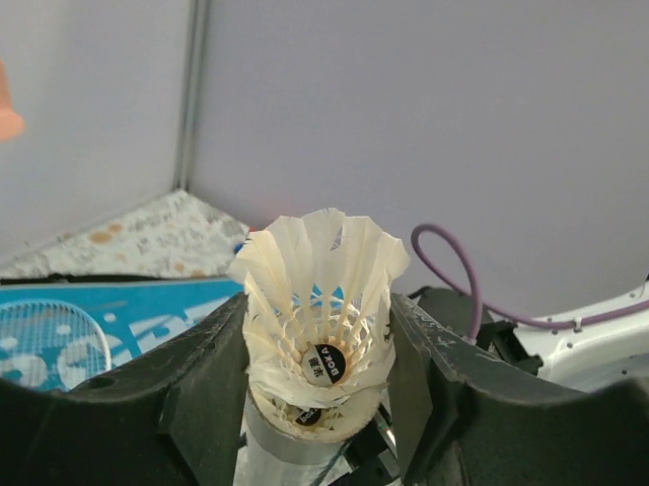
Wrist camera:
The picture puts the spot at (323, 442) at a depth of 13.6 cm.
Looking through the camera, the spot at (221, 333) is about 10.2 cm away.
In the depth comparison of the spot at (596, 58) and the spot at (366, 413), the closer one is the spot at (366, 413).
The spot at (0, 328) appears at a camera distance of 60.2 cm.
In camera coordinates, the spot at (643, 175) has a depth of 63.0 cm.
